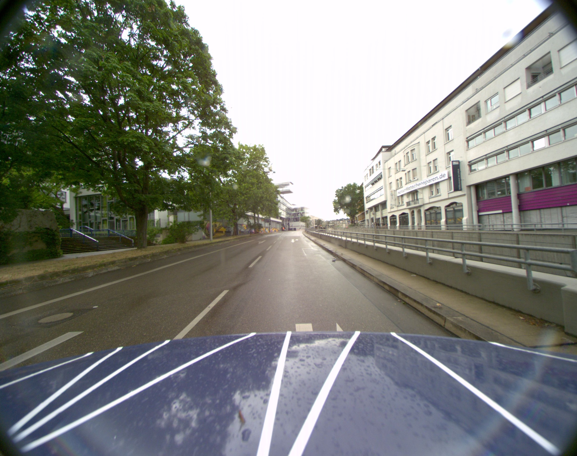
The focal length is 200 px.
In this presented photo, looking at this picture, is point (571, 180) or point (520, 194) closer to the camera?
point (571, 180)

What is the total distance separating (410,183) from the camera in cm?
3615

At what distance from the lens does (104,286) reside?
648 cm

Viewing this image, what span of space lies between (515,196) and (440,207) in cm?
1044

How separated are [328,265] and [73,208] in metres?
47.8

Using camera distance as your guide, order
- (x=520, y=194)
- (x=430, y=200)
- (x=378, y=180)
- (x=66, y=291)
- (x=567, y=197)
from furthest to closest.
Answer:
(x=378, y=180), (x=430, y=200), (x=520, y=194), (x=567, y=197), (x=66, y=291)

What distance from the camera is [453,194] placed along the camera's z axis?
1101 inches

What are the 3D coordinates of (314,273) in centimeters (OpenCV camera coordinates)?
(90, 154, 727)

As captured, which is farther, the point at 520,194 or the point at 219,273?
the point at 520,194

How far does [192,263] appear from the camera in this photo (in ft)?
34.0

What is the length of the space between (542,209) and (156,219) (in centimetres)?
4599

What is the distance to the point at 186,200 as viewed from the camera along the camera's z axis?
1638 cm

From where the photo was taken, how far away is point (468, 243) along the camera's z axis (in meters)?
12.8

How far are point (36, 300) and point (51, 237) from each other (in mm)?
13567

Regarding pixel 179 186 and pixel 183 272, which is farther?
pixel 179 186

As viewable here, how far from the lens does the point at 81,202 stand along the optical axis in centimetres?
3723

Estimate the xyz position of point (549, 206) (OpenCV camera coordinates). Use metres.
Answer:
(23.50, -2.10, 18.30)

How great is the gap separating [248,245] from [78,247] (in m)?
15.5

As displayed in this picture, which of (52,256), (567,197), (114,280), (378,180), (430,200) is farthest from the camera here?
(378,180)

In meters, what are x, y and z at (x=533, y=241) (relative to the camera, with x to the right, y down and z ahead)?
(11.29, 0.50, 9.40)

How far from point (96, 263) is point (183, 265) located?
12.1 ft

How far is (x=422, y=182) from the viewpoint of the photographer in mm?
33162

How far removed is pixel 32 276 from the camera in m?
6.98
